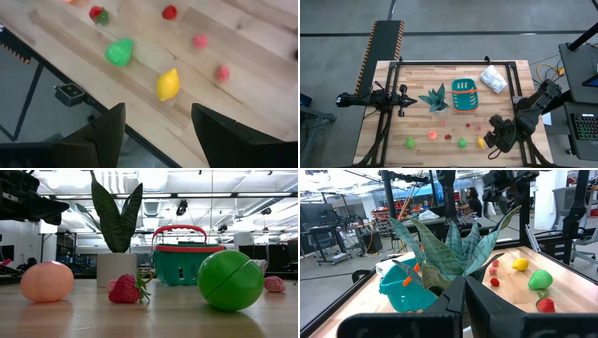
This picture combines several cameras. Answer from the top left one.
### Along the tool's pointing axis, how far past the tip is the lemon at column 168, row 84 (cm)? Digits only.
16.1

### Are you pointing at the lemon at column 168, row 84 closely enough that the miss is under 3 cm? Yes or no?
No.

